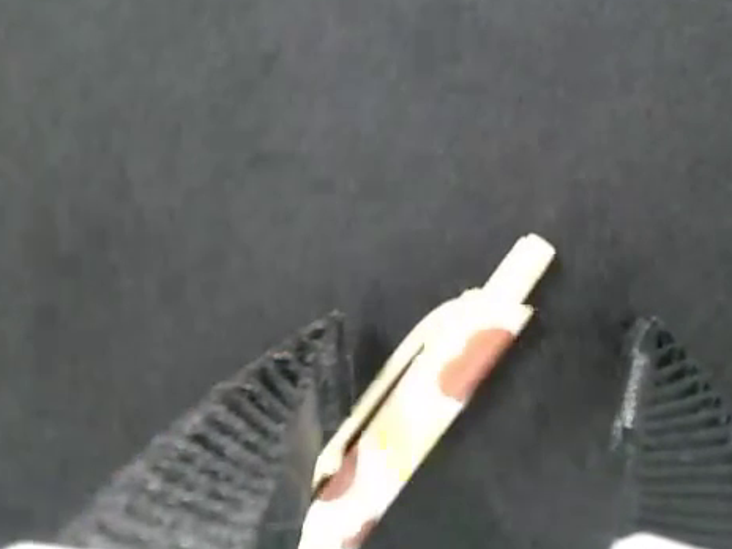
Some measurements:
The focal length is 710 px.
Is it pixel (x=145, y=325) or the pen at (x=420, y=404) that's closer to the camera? the pen at (x=420, y=404)
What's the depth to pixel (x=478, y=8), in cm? 13.4 cm
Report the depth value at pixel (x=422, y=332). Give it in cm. 13.9 cm
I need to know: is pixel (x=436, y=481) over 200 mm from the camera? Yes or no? no
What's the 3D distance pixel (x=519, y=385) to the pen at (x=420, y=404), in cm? 2.3 cm
